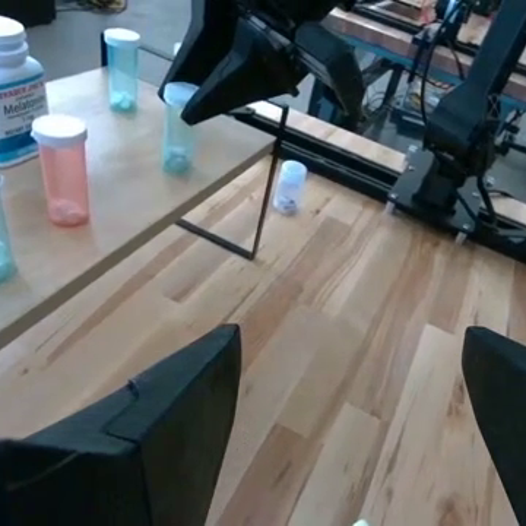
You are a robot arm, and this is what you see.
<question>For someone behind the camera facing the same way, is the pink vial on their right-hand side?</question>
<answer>No.</answer>
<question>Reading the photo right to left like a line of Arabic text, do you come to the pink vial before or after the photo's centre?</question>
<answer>After.</answer>
